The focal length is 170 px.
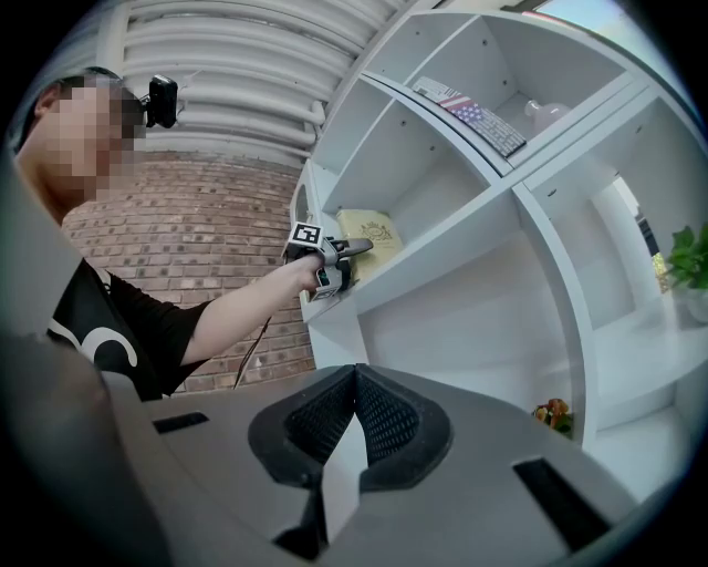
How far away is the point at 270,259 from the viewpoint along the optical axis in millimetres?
800

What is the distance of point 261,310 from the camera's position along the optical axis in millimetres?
283

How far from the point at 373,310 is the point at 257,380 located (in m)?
0.571

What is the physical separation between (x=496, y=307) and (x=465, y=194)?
315mm

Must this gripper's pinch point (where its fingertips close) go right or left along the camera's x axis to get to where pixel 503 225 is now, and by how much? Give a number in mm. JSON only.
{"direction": "right", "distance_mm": 263}

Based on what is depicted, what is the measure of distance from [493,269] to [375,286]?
327 mm

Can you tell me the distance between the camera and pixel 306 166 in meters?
0.623

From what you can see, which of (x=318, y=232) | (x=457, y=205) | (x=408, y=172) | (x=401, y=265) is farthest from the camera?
(x=408, y=172)

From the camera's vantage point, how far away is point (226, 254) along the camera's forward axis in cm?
68.2

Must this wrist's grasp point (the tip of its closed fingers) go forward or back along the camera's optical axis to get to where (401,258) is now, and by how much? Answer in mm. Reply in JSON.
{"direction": "forward", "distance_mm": 168}

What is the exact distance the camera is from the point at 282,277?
303mm

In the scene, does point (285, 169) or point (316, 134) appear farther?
point (285, 169)

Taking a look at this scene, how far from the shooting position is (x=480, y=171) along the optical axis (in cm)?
15.5

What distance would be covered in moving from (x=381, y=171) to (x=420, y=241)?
12.88 inches

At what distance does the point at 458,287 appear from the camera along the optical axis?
0.453 meters

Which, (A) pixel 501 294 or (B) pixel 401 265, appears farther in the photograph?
(A) pixel 501 294

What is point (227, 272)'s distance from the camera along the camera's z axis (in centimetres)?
65.7

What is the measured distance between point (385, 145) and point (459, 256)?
333mm

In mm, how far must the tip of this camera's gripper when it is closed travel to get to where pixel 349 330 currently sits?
643

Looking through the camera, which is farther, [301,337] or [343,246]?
[301,337]

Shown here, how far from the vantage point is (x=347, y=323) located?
0.738 meters

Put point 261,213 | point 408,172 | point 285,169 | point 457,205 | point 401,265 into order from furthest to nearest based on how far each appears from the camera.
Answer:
point 285,169
point 261,213
point 408,172
point 457,205
point 401,265

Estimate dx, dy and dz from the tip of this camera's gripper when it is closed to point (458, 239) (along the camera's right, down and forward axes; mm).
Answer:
(175, -122, 137)

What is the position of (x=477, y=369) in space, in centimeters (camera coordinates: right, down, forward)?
(35.8, 25.6, 39.5)

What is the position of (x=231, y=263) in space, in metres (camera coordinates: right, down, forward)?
(-0.582, -0.090, 0.684)

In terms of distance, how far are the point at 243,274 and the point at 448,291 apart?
2.758 ft

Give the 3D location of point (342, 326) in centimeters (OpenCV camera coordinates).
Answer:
(-5.6, 19.3, 71.8)
